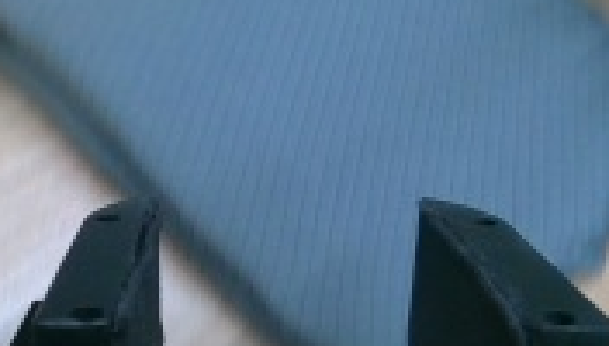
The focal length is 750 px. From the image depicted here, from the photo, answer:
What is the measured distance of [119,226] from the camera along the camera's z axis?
91 mm

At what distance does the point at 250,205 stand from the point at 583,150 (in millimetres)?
75

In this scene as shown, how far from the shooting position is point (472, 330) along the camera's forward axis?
8.1 centimetres

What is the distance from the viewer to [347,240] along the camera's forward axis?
0.134m

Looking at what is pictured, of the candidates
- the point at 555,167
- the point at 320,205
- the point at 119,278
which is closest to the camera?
the point at 119,278

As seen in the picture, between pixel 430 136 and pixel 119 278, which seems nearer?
pixel 119 278

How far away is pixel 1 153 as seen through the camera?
13.9cm

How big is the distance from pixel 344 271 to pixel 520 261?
0.053 m

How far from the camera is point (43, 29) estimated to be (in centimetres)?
15.3

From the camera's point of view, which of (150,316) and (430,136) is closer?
(150,316)

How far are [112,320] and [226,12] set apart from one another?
0.110 m

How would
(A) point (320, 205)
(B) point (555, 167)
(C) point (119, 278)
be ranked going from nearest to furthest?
(C) point (119, 278), (A) point (320, 205), (B) point (555, 167)

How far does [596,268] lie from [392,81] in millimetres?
56

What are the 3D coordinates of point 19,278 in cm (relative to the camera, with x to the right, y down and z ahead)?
(-4.9, 1.8, 12.4)

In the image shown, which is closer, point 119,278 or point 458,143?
point 119,278

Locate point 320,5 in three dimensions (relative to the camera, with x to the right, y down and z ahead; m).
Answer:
(0.003, -0.038, 0.177)

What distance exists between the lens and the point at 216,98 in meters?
0.153

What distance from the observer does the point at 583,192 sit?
16.1 cm

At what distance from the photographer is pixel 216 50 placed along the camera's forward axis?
162 mm

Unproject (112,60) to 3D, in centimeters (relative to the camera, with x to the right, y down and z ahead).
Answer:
(-4.0, -2.3, 15.3)

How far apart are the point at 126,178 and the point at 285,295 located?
0.038 m

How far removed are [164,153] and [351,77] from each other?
0.046 m

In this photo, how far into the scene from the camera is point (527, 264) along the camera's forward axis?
0.270 feet
